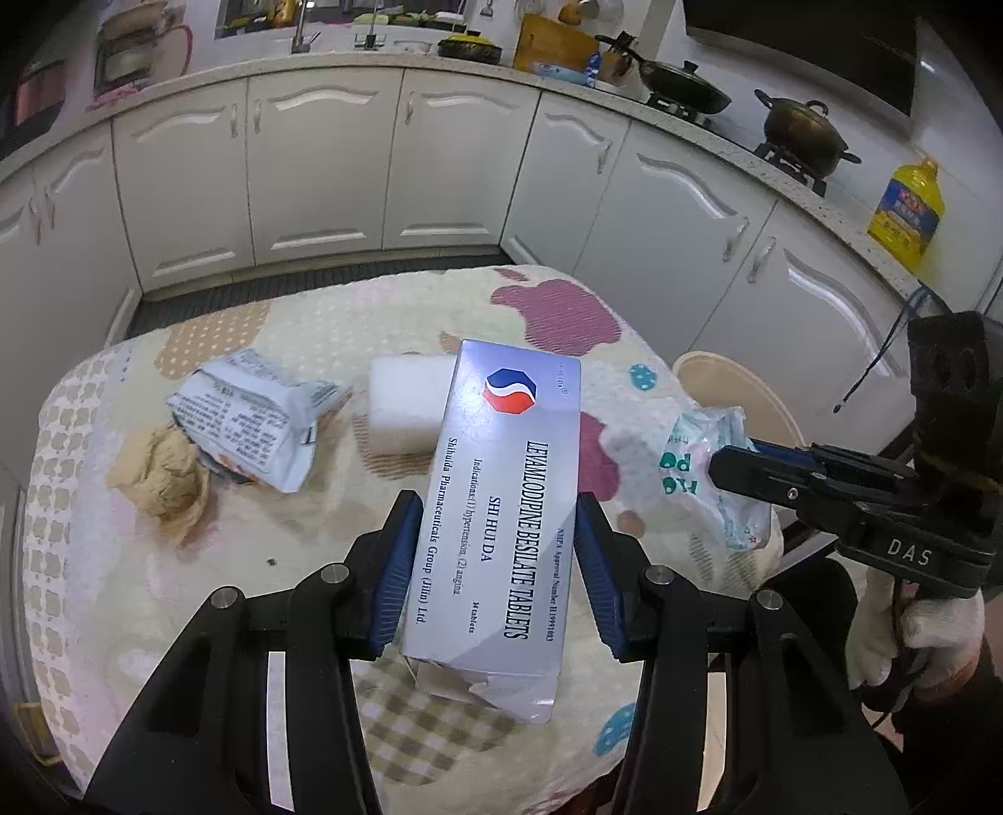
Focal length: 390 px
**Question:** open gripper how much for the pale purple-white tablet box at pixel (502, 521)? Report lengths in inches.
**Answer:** Maybe 2 inches.

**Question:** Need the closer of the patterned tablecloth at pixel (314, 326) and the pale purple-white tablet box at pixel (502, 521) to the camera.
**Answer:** The closer one is the pale purple-white tablet box.

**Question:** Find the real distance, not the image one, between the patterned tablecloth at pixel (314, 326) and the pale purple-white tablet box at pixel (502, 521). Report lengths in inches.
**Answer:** It's about 10 inches.

